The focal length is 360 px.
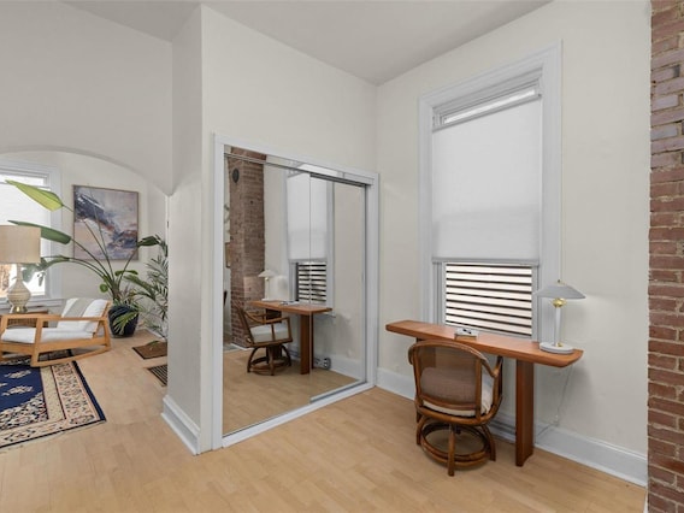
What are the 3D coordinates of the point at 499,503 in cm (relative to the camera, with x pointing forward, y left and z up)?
(196, -87, -137)

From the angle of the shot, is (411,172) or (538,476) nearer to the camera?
(538,476)

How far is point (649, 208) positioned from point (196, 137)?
2909 mm

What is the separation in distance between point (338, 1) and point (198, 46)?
1.05 metres

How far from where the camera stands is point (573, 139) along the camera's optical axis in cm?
239

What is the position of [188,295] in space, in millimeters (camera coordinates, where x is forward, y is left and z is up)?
(2765, 1156, -295)

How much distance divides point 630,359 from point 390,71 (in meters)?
3.07

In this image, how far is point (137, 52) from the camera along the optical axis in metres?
2.87

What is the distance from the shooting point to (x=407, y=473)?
7.36 feet

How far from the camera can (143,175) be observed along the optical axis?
294 centimetres

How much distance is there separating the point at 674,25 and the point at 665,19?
61mm

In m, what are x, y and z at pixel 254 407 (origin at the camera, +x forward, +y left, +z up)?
(2.90, 0.69, -1.21)

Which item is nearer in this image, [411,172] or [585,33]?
[585,33]

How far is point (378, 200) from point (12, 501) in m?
3.37

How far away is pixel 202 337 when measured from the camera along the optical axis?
2580 mm

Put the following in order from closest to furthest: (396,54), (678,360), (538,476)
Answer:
(678,360), (538,476), (396,54)

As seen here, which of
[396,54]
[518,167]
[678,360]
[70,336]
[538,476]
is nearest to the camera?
[678,360]

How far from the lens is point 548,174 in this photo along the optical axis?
2.49 m

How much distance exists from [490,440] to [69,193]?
22.7 ft

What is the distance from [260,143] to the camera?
2862 mm

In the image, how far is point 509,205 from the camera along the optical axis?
2718 mm

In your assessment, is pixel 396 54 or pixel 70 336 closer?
pixel 396 54

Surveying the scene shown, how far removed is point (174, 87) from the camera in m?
3.00
